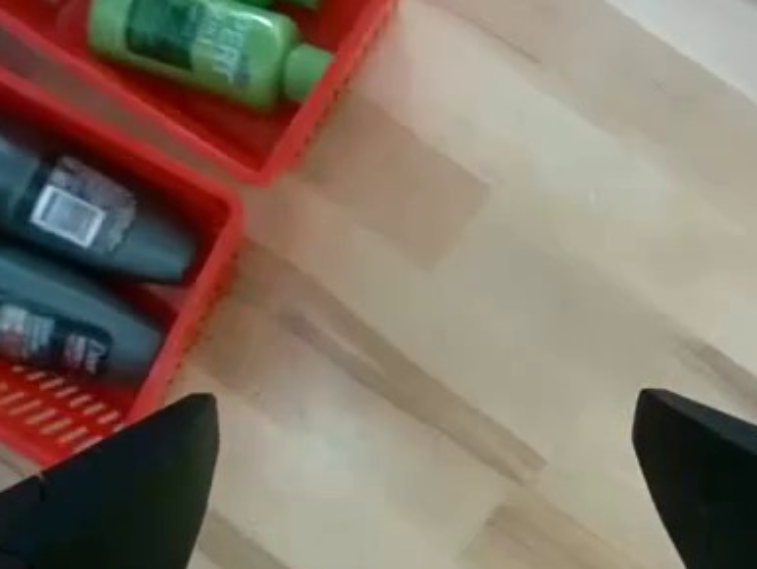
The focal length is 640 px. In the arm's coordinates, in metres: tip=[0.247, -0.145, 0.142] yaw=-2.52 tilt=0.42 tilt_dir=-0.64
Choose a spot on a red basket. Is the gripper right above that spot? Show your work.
Red basket: at (46, 413)
Going straight down, the gripper lands at: (457, 380)
Offset right in the picture: about -0.151 m
Offset up in the picture: about -0.011 m
Picture right, in the arm's axes = (cos(yaw), sin(yaw)) = (cos(-2.52), sin(-2.52)) = (-0.813, -0.582)
Picture up, in the arm's axes = (-sin(yaw), cos(yaw)) = (0.582, -0.813)
Move = offset right * picture right + offset up * picture up = -0.151 * (-0.813, -0.582) + (-0.011) * (0.582, -0.813) = (0.116, 0.097) m
Goal = tip + move = (0.247, -0.145) + (0.116, 0.097) = (0.363, -0.048) m
Length of the move = sqrt(0.116^2 + 0.097^2) = 0.151 m
Lined up (within 0.02 m)? 0.151 >= 0.02, so no
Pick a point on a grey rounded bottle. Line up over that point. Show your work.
Grey rounded bottle: at (28, 191)
Going straight down, the gripper lands at: (457, 380)
Offset right in the picture: about -0.156 m
Offset up in the picture: about 0.070 m
Picture right, in the arm's axes = (cos(yaw), sin(yaw)) = (cos(-2.52), sin(-2.52)) = (-0.813, -0.582)
Picture up, in the arm's axes = (-sin(yaw), cos(yaw)) = (0.582, -0.813)
Move = offset right * picture right + offset up * picture up = -0.156 * (-0.813, -0.582) + 0.070 * (0.582, -0.813) = (0.168, 0.034) m
Goal = tip + move = (0.247, -0.145) + (0.168, 0.034) = (0.415, -0.111) m
Length of the move = sqrt(0.168^2 + 0.034^2) = 0.171 m
Lined up to begin with (within 0.02 m)? 0.171 >= 0.02, so no
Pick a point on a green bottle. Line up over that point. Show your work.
Green bottle: at (199, 38)
Going straight down, the gripper lands at: (457, 380)
Offset right in the picture: about -0.096 m
Offset up in the picture: about 0.130 m
Picture right, in the arm's axes = (cos(yaw), sin(yaw)) = (cos(-2.52), sin(-2.52)) = (-0.813, -0.582)
Picture up, in the arm's axes = (-sin(yaw), cos(yaw)) = (0.582, -0.813)
Move = offset right * picture right + offset up * picture up = -0.096 * (-0.813, -0.582) + 0.130 * (0.582, -0.813) = (0.154, -0.050) m
Goal = tip + move = (0.247, -0.145) + (0.154, -0.050) = (0.401, -0.195) m
Length of the move = sqrt(0.154^2 + (-0.050)^2) = 0.162 m
Lined up to begin with (within 0.02 m)? 0.162 >= 0.02, so no
